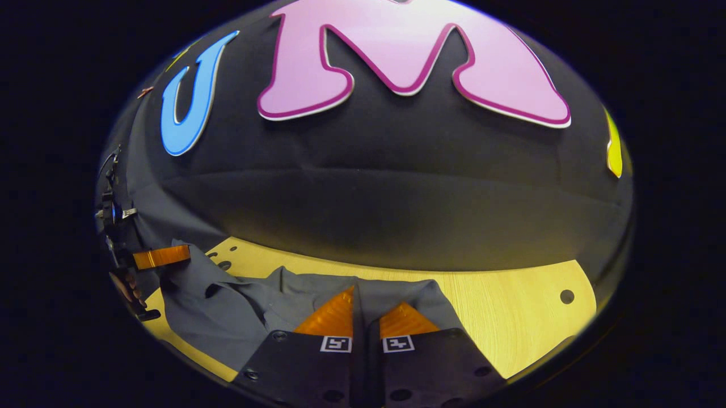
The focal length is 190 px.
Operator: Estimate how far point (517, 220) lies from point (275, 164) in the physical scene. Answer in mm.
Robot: approximately 364 mm
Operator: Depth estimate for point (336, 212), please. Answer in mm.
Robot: approximately 267 mm
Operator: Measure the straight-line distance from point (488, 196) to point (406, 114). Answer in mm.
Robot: approximately 148 mm
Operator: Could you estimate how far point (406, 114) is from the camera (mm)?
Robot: approximately 152 mm
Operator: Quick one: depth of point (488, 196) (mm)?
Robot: approximately 189 mm
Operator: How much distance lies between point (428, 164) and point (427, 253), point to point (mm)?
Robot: approximately 184 mm
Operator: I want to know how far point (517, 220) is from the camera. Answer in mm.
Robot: approximately 199 mm
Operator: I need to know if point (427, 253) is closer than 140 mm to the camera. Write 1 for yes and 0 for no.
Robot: 0
